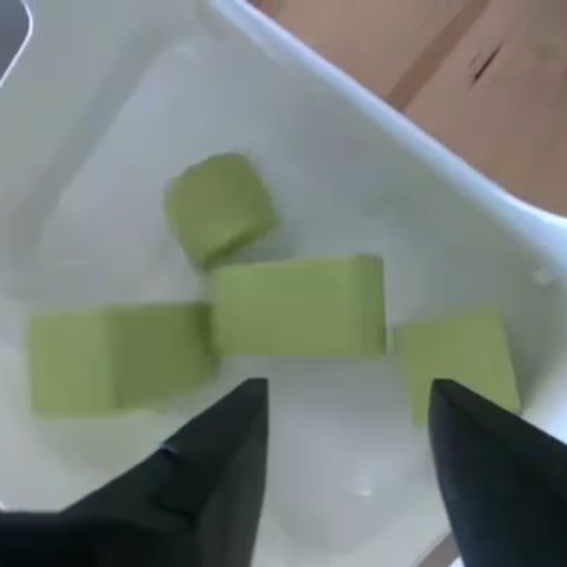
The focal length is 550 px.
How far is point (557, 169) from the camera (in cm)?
17.2
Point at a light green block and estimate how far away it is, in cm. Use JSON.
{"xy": [120, 356], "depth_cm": 16.1}
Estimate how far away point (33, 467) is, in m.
0.160
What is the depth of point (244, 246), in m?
0.198
